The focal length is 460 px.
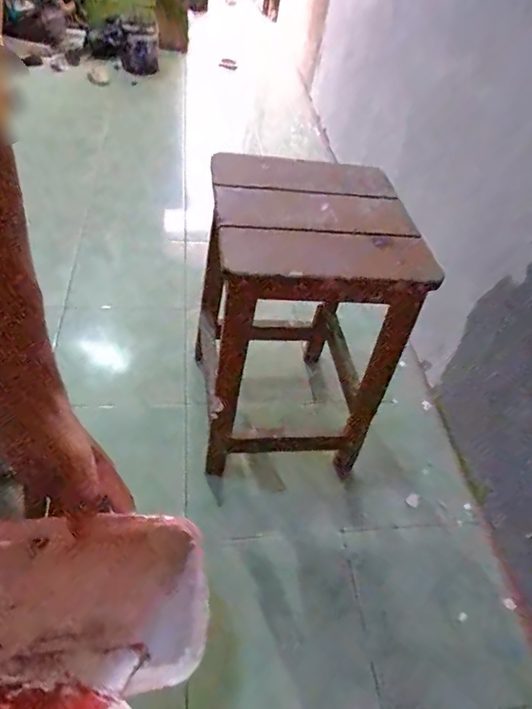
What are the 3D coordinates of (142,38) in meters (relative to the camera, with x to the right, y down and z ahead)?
(-0.530, -1.356, 1.962)

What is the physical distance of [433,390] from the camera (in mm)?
1084

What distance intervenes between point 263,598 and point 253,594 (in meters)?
0.019

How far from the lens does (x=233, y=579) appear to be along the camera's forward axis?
831 mm

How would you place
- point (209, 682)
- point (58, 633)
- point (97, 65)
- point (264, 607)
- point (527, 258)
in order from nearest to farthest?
1. point (58, 633)
2. point (527, 258)
3. point (209, 682)
4. point (264, 607)
5. point (97, 65)

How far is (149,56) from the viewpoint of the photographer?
1.964m

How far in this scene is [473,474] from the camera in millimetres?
971

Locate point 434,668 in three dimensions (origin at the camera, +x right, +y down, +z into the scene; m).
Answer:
(0.282, 0.525, 0.763)

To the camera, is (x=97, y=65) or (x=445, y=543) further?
(x=97, y=65)

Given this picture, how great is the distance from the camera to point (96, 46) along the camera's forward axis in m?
1.938

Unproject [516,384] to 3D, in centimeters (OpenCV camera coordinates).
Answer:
(50.0, 5.9, 91.2)

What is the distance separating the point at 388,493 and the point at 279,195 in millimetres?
629

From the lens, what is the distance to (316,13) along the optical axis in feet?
6.844

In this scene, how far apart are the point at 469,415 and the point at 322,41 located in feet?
5.727

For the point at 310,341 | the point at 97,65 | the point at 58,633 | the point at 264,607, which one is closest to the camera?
the point at 58,633

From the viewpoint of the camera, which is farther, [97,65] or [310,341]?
[97,65]

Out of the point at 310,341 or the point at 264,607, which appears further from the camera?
the point at 310,341

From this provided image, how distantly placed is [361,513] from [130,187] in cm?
150.5

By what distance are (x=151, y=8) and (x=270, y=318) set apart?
1.707 metres

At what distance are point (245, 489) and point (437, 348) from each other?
536mm

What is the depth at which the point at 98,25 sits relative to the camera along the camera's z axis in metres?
1.945

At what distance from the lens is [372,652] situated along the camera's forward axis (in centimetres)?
78.1

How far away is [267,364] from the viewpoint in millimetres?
1141
